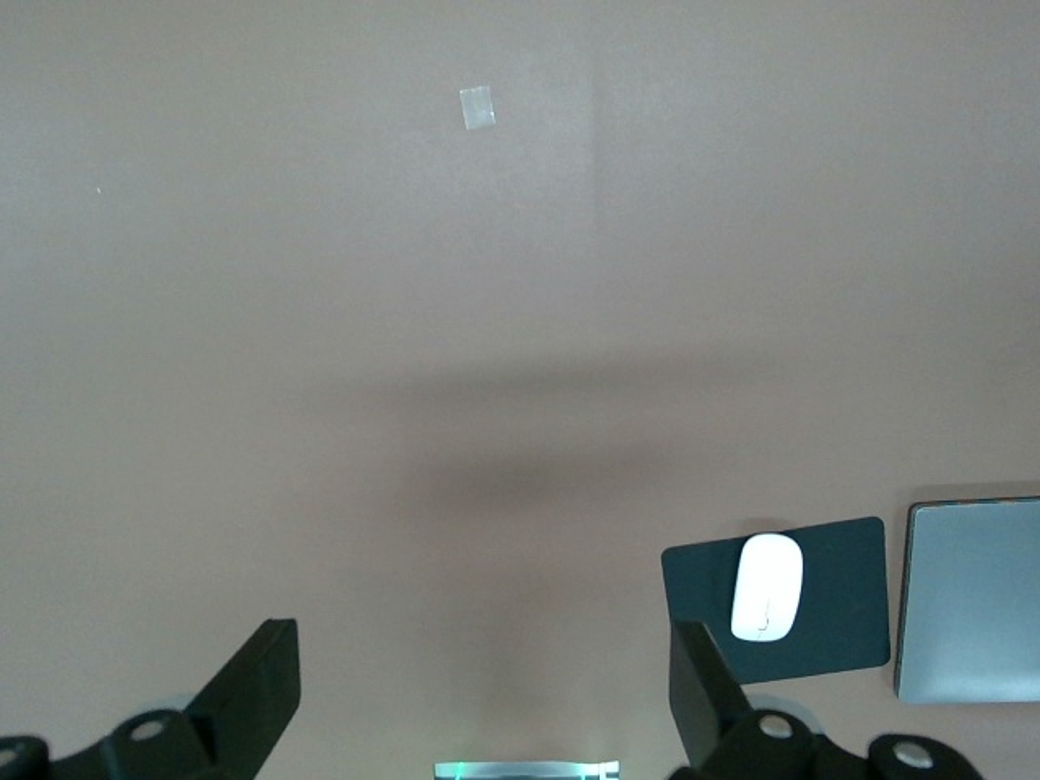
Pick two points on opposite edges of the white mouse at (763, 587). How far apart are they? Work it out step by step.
Actual span ≈ 5.7 cm
Edge pixels: (737, 584), (800, 592)
Apparent span = sqrt((800 - 737)^2 + (592 - 584)^2) = 64 px
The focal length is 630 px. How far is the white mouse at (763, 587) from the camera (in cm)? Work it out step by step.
Distance = focal length * actual span / apparent span = 630 * 5.7 / 64 = 56.1 cm
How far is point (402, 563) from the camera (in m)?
0.609
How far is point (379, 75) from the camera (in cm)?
49.7
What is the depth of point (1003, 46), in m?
0.473
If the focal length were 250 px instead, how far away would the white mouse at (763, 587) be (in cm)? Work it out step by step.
Distance = focal length * actual span / apparent span = 250 * 5.7 / 64 = 22.3 cm
